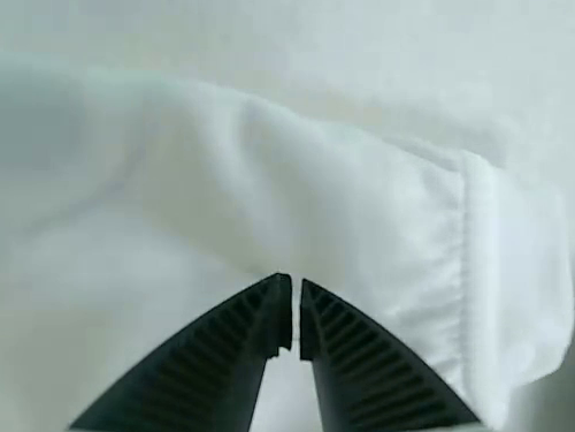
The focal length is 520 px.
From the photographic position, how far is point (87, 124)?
140 mm

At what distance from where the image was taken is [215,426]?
85 mm

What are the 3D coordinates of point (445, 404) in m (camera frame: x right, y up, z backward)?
(0.027, -0.032, -0.087)

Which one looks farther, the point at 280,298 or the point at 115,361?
the point at 115,361

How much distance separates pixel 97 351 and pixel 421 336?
9.2 centimetres

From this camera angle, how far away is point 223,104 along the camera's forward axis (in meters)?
0.139

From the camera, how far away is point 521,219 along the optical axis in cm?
14.3

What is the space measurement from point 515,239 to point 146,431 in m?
0.107

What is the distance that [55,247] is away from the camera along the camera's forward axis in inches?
5.79

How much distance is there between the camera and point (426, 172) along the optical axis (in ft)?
0.453

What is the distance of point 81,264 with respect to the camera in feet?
0.484

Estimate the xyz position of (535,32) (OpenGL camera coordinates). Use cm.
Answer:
(6.7, 4.9, -13.6)

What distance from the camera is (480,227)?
13.8cm

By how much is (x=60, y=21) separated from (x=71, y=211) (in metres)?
0.050

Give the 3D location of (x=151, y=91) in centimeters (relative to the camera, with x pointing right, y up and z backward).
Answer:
(-3.6, 3.3, -14.0)

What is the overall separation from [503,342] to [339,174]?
0.220 ft

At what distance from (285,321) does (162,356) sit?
0.037 meters

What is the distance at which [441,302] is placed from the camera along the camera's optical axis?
141mm

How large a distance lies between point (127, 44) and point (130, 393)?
0.093 m
